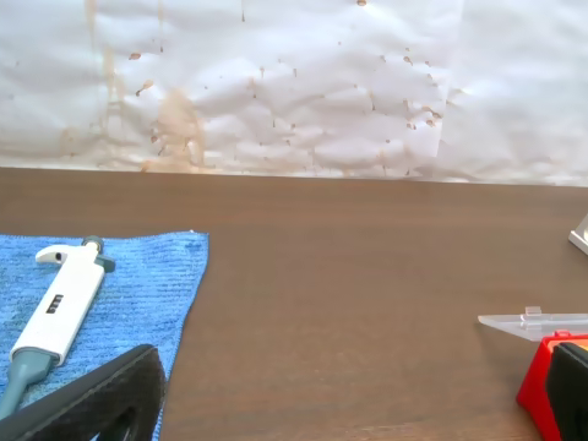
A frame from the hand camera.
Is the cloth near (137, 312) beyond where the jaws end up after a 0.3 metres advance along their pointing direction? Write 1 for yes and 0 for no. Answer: 0
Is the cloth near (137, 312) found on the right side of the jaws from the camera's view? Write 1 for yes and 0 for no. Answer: 0
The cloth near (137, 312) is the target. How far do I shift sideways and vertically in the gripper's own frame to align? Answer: left by 0.189 metres, down by 0.144 metres
